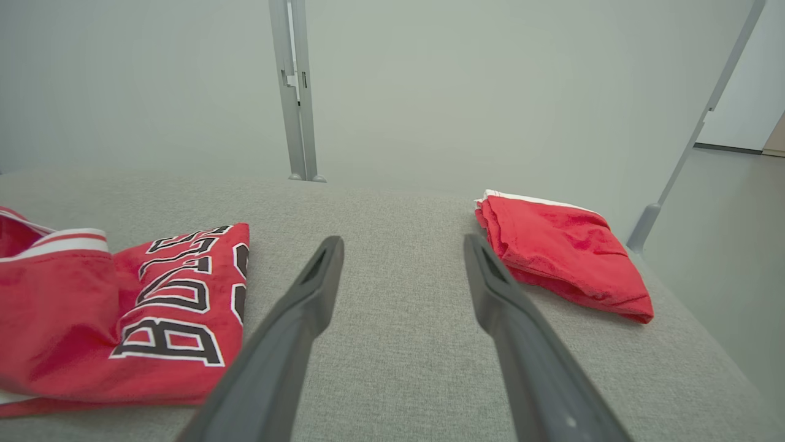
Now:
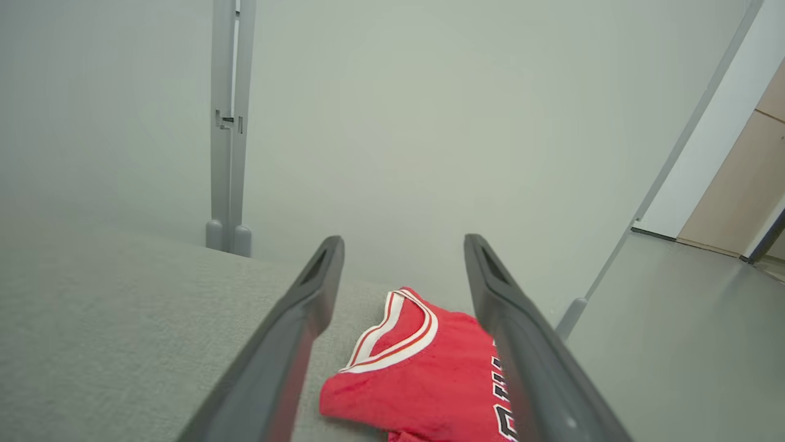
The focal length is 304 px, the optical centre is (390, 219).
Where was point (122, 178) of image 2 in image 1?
[213, 149]
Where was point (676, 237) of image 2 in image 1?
[761, 149]
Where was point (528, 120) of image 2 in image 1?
[581, 21]
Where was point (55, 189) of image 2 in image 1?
[161, 169]
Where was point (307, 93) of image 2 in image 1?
[359, 38]
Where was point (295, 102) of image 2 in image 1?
[349, 49]
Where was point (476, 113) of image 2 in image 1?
[525, 24]
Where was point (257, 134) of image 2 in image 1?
[320, 87]
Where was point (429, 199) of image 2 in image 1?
[486, 122]
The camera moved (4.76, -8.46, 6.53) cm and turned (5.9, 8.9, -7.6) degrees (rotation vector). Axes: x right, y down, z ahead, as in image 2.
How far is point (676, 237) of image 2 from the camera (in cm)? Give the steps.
Match in image 1: (761, 149)
Lens distortion: too large to triangulate
Depth by eye ≈ 262.1 cm
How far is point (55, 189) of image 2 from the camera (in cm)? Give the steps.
Match in image 1: (161, 169)
Lens distortion: too large to triangulate
Depth by eye ≈ 71.3 cm
